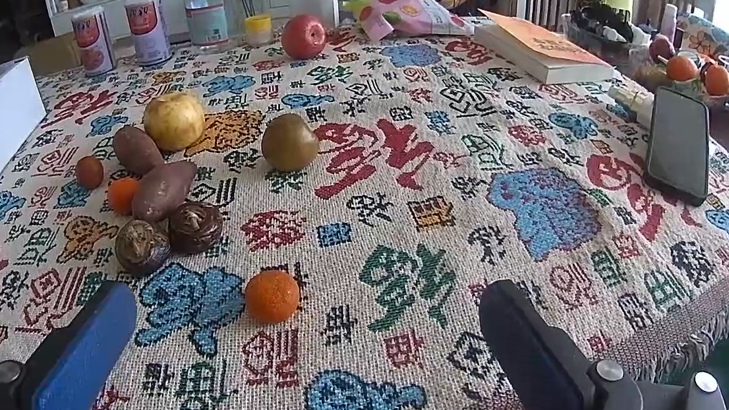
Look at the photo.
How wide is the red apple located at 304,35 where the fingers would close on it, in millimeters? about 67 millimeters
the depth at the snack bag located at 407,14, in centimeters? about 63.1 centimeters
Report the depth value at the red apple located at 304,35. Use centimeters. about 56.8 centimeters
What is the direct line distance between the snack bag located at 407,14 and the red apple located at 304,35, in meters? about 0.193 meters
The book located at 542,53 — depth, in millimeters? about 470 millimeters
